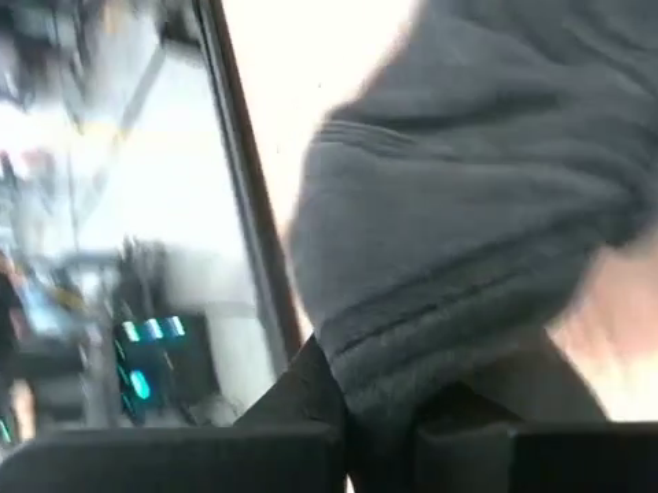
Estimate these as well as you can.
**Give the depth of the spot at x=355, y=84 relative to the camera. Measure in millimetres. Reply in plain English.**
The spot at x=355, y=84 appears at a camera distance of 261 mm.

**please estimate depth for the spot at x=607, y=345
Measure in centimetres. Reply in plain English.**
The spot at x=607, y=345 lies at roughly 16.6 cm from the camera.

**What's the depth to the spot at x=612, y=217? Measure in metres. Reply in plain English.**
The depth of the spot at x=612, y=217 is 0.148 m.

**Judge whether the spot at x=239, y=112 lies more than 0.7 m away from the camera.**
No.

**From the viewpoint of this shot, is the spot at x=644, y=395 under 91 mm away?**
No.

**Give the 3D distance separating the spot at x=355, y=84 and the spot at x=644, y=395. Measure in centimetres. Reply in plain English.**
The distance separating the spot at x=355, y=84 and the spot at x=644, y=395 is roughly 20.2 cm.

